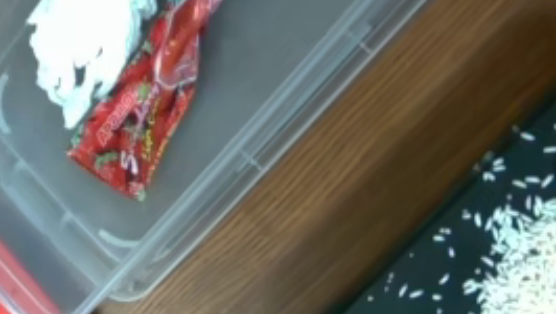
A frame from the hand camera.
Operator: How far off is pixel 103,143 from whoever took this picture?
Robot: 38.5cm
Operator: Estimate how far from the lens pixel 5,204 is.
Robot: 40.3cm
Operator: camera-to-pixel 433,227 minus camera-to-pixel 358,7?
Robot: 6.9cm
